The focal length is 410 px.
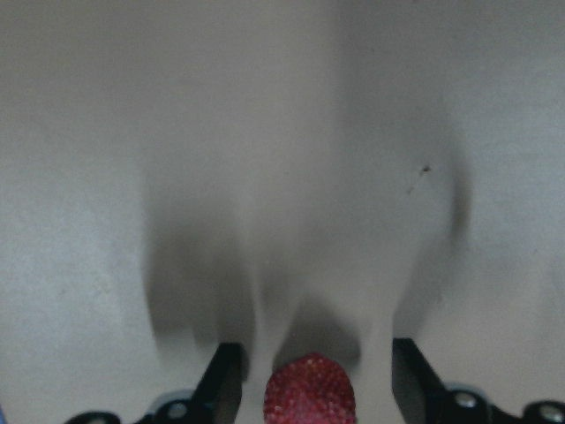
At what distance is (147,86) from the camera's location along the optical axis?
11.5 cm

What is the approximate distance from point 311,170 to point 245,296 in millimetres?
49

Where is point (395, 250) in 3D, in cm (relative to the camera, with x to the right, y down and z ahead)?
(4.0, 1.3, 14.8)

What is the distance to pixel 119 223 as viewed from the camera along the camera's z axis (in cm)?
12.6

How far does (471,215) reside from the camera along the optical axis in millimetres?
150

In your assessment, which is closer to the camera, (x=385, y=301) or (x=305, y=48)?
(x=305, y=48)

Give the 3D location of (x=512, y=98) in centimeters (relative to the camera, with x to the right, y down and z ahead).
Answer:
(7.7, -3.9, 13.8)

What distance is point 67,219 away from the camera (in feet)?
0.401

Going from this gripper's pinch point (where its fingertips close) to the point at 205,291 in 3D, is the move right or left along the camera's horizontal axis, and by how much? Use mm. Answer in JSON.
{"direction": "left", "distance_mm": 39}

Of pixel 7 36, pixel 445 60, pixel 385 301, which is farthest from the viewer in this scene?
pixel 385 301

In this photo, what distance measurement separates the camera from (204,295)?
0.139 meters

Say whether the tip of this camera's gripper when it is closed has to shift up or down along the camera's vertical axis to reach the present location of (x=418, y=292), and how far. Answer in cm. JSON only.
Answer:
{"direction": "up", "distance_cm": 2.8}

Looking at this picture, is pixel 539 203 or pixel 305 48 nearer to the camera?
pixel 305 48

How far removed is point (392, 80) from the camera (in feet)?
0.422

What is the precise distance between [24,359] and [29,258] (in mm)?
36

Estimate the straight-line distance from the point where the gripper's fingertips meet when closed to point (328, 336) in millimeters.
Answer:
14

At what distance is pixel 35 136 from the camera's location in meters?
0.114

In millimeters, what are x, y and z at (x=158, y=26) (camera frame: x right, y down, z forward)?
(-34, -51, 111)

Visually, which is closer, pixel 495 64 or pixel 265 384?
pixel 495 64

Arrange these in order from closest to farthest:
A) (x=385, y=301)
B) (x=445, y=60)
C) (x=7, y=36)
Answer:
(x=7, y=36)
(x=445, y=60)
(x=385, y=301)

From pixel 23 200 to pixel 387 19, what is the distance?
11.9cm

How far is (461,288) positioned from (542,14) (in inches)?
3.87

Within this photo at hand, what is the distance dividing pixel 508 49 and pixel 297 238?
92 mm

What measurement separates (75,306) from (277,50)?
0.101 meters

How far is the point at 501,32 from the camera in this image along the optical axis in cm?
13.1

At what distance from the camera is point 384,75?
128 millimetres

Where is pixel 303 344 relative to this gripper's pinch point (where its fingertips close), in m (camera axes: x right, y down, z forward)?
(-0.005, -0.009, -0.007)
